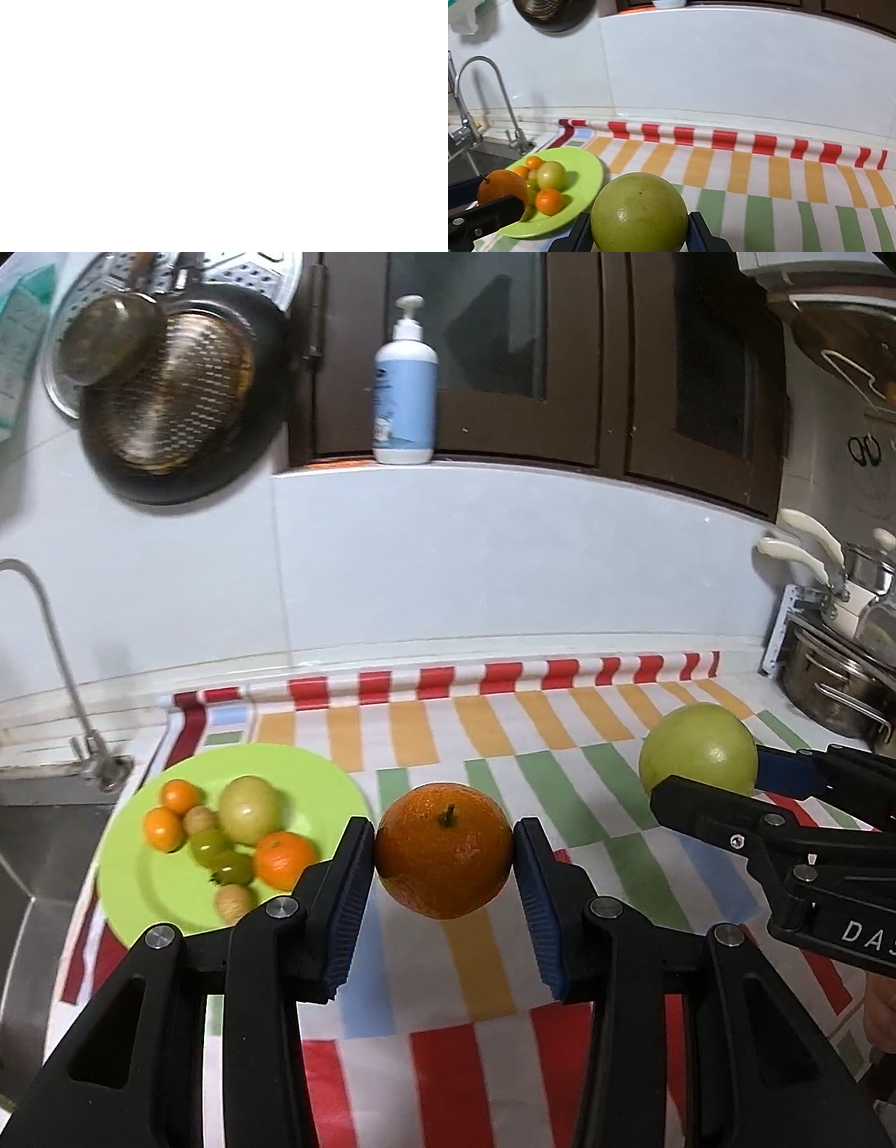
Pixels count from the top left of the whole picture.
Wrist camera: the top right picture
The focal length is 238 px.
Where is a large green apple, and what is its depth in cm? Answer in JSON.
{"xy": [640, 221], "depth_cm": 9.3}
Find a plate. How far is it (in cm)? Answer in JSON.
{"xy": [586, 173], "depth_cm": 38.7}
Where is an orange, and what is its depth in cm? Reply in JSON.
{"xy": [501, 191], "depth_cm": 13.8}
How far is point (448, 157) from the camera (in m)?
0.612
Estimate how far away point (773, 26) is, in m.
0.286
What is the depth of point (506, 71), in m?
0.550
